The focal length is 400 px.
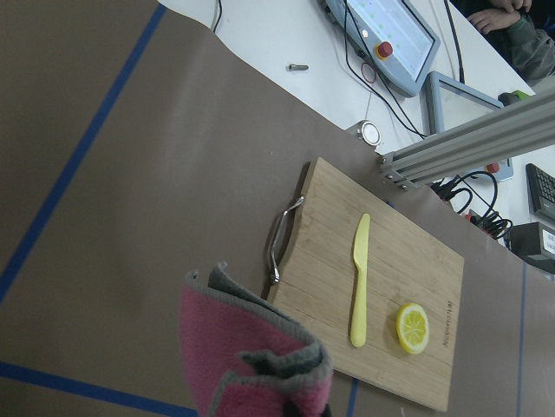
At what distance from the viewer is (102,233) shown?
37.2 cm

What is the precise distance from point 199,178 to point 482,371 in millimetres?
555

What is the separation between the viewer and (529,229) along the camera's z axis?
0.977m

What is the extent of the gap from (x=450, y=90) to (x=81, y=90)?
81.5 centimetres

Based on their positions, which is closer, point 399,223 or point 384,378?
point 384,378

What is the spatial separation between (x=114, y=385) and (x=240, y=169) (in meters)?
0.253

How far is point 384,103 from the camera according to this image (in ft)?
2.713

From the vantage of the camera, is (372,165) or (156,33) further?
(372,165)

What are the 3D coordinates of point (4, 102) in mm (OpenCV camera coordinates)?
(-238, -95, 349)

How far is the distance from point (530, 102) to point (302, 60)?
392 millimetres

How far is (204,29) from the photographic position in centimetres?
48.1

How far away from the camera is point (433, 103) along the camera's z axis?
89.0 centimetres

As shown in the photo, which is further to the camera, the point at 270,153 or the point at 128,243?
the point at 270,153

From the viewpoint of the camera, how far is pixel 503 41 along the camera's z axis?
1.372 metres

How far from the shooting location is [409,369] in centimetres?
53.8

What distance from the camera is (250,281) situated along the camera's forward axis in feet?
1.470

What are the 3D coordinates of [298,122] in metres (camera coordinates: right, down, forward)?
(0.028, -0.117, 0.537)

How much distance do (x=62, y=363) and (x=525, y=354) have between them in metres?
0.761

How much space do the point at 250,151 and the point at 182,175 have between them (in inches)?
3.71

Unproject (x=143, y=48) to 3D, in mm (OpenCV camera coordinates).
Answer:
(-145, -175, 435)

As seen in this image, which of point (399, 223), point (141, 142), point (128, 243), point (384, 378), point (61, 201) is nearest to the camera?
point (61, 201)

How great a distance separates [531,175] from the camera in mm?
1117

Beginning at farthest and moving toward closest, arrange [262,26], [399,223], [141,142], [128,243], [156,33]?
[262,26] > [399,223] > [156,33] > [141,142] > [128,243]
